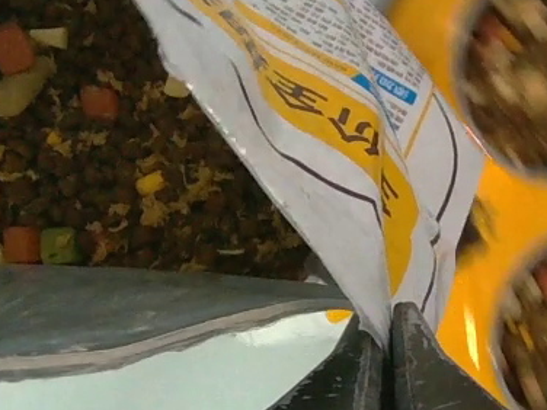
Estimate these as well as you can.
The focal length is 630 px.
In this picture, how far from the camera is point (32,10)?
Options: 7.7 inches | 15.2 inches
15.2 inches
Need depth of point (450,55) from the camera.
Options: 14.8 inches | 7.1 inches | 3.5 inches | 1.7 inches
14.8 inches
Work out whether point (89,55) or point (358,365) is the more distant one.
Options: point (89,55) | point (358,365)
point (89,55)
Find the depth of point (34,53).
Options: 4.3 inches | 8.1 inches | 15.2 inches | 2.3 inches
15.2 inches
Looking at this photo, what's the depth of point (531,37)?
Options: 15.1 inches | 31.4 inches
15.1 inches
